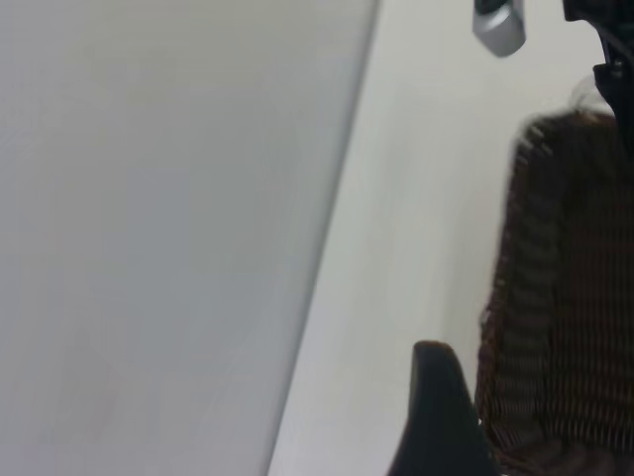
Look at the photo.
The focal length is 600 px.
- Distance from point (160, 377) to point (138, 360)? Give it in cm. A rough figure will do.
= 4
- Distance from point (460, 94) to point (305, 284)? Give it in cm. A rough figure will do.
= 31
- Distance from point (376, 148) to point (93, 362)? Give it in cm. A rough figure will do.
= 44
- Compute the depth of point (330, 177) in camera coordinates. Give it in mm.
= 821
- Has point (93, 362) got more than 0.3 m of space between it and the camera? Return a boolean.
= True
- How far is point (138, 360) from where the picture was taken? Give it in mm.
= 620
